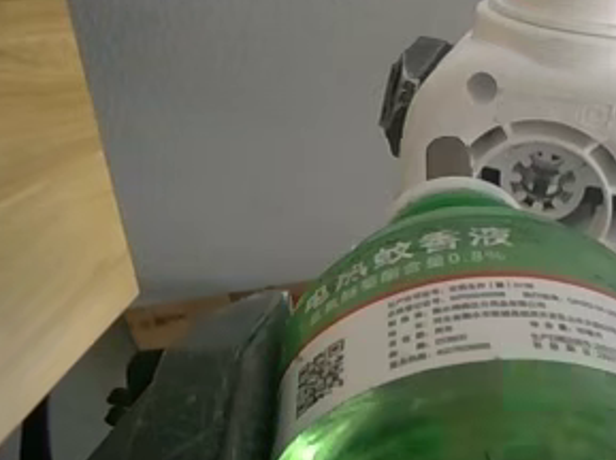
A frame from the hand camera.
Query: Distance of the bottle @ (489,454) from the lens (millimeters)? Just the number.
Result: 68
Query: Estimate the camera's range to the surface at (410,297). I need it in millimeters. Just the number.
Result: 75
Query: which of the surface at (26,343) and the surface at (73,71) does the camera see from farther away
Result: surface at (73,71)
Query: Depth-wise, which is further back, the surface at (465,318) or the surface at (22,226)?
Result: surface at (22,226)
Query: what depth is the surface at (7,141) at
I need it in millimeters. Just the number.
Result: 456
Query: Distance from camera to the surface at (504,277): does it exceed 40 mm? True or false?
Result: True.
